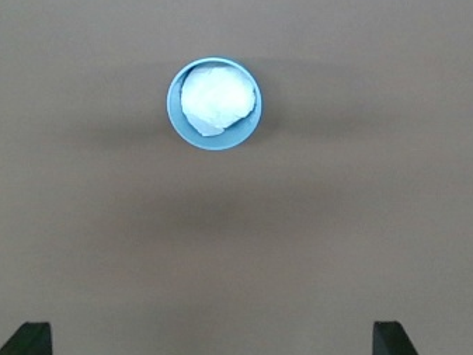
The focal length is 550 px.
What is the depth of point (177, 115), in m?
0.48
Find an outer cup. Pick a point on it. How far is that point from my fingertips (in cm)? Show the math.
Where the fingertips would meet: at (214, 333), depth: about 16.4 cm
Outer cup: at (236, 135), depth: about 48.6 cm
Forward = object depth - fingertip depth = 48.6 - 16.4 = 32.2 cm
Right of the fingertips: about -0.1 cm
Down from the fingertips: about -5.6 cm
Straight-line distance = sqrt(forward^2 + right^2 + down^2) = sqrt(32.2^2 + (-0.1)^2 + (-5.6)^2) = 32.7 cm
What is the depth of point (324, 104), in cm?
56.4
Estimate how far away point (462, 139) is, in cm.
57.5
